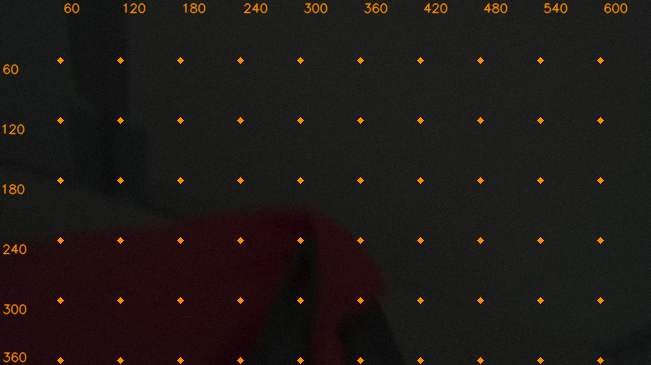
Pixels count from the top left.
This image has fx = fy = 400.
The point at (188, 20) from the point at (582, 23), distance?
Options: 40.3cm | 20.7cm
40.3cm
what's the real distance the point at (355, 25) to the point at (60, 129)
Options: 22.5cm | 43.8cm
43.8cm
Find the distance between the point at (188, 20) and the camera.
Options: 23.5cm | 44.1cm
44.1cm
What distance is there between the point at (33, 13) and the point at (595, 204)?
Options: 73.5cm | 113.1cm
73.5cm
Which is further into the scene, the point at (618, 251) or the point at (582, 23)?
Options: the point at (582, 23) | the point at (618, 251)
the point at (618, 251)
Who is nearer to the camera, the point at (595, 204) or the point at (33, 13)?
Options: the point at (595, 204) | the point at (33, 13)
the point at (33, 13)
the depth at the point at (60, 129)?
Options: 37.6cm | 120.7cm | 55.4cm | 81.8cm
55.4cm
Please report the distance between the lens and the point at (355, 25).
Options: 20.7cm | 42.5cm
42.5cm
